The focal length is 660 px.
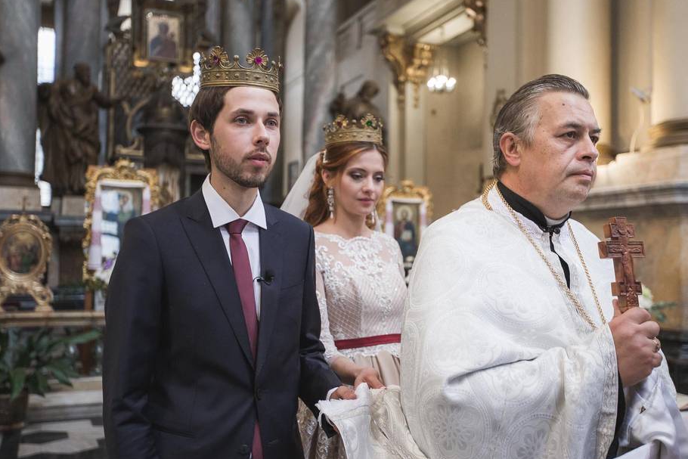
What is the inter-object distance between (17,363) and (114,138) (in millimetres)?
11560

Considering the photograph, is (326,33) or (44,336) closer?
(44,336)

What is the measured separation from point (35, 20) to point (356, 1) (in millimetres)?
8939

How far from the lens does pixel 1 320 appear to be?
18.6 feet

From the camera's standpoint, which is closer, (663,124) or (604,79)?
(663,124)

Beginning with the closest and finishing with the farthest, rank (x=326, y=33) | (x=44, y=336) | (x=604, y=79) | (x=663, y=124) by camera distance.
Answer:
(x=44, y=336), (x=663, y=124), (x=604, y=79), (x=326, y=33)

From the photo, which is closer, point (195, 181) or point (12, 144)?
point (12, 144)

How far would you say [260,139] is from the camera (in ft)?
5.75

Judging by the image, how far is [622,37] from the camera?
25.3 feet

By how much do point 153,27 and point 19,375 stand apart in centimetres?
913

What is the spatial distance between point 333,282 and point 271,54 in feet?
48.5

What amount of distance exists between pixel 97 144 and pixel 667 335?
9147mm

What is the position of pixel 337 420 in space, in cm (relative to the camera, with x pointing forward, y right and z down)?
(173, -2, 50)

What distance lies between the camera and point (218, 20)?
1634 centimetres

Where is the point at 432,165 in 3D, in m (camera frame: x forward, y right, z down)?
(14.86, 2.01, -1.45)

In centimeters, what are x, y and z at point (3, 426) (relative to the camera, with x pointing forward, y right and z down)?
(463, -241, 140)

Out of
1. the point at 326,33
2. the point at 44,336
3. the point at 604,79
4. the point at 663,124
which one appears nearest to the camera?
the point at 44,336

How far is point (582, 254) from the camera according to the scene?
195 cm

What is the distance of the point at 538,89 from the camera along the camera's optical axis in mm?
1737

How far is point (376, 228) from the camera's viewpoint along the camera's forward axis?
12.4 feet

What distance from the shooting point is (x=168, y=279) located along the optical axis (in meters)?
1.69

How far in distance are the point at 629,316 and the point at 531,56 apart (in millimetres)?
8409

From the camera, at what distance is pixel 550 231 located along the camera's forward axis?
184 cm
